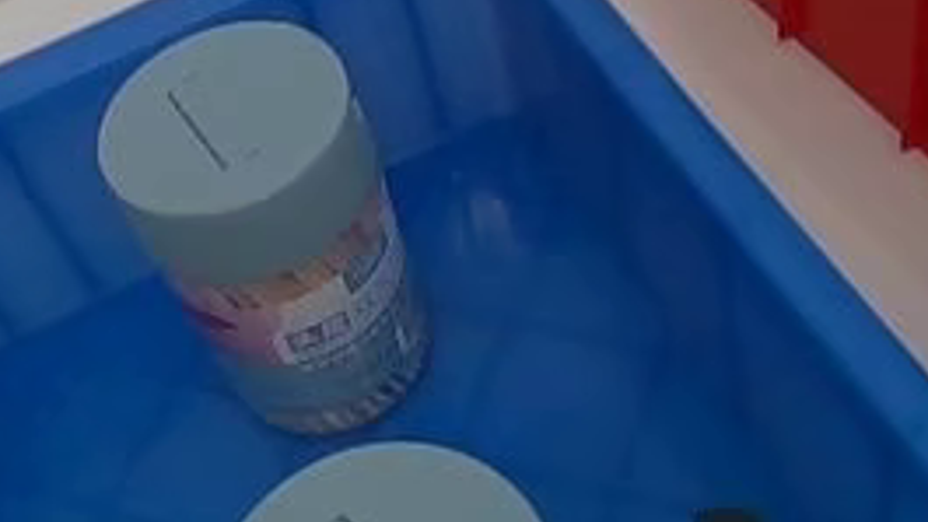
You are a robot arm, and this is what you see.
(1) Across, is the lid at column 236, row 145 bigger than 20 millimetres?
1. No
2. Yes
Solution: 2
